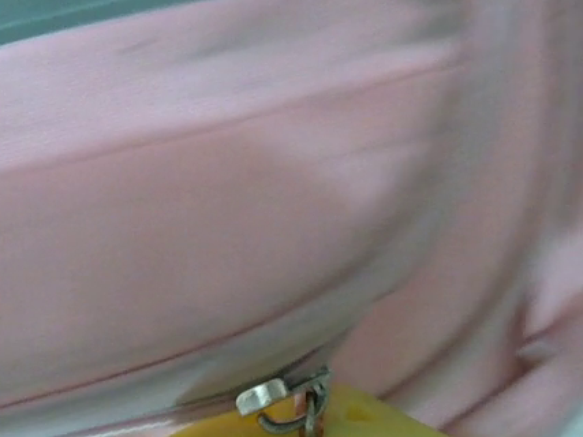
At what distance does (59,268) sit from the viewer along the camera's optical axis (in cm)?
15.4

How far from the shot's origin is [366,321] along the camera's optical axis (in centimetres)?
15.7

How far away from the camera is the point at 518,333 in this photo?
0.162 meters

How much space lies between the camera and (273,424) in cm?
7.9

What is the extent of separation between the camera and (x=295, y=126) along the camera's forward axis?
0.521ft

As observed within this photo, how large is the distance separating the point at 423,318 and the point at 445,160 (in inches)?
1.87

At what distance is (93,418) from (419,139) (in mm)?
122

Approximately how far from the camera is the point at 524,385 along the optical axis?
161 millimetres

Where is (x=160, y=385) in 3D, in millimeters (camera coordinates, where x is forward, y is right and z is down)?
(150, -37, 47)

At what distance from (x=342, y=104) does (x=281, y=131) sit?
0.020 meters

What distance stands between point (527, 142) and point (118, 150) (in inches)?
4.88

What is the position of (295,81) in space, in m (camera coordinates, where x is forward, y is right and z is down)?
(0.161, 0.001, -0.041)

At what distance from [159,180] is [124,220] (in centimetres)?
1.5

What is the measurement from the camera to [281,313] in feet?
0.509

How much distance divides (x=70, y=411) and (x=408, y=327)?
0.099 metres

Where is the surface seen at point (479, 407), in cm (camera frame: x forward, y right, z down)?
(15.8, 5.7, 5.7)

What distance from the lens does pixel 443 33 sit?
6.45 inches

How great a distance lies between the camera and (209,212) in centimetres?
15.7
